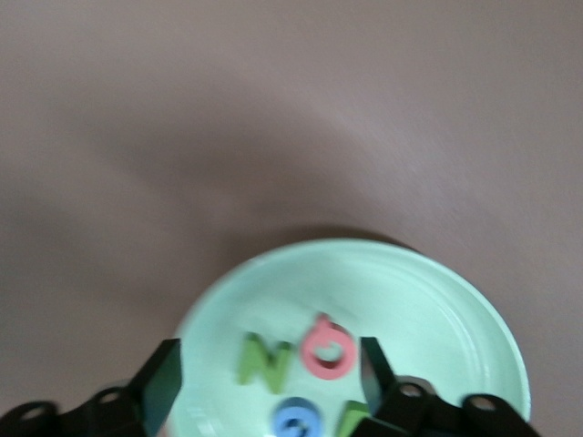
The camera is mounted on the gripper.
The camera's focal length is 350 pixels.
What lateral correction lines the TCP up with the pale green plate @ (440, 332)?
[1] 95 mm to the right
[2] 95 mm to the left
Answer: 1
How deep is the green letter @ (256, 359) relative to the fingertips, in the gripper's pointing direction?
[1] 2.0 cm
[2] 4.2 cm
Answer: 2
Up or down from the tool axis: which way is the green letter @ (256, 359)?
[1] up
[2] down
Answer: 2
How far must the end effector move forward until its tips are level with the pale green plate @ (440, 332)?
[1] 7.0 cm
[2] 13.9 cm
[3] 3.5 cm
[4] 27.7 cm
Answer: 3
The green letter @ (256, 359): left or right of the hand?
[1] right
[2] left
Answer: 2
